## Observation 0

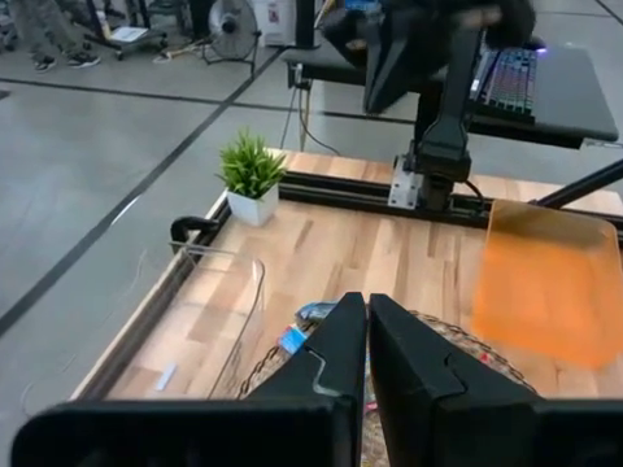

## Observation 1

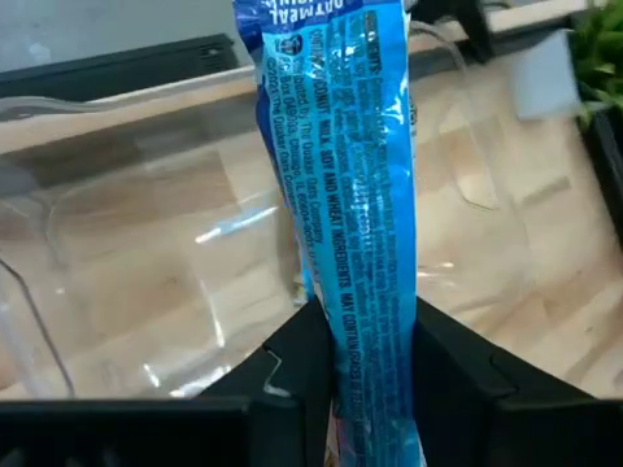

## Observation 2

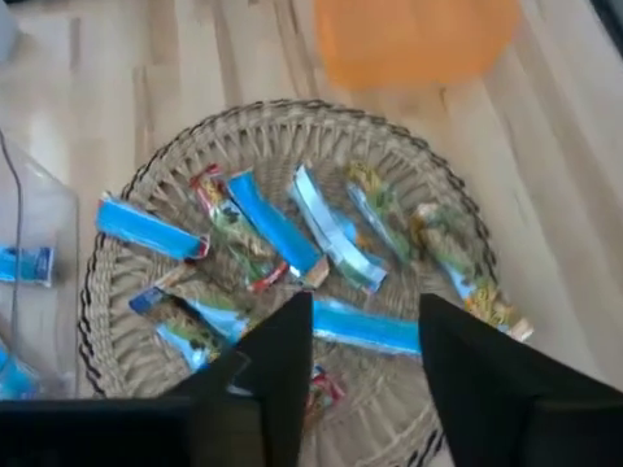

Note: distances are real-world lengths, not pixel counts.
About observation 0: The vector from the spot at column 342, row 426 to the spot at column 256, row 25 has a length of 407 cm.
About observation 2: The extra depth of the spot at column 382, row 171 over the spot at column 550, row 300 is 6 cm.
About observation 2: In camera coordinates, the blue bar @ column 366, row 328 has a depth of 33 cm.
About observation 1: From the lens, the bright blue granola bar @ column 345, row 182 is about 8 cm away.
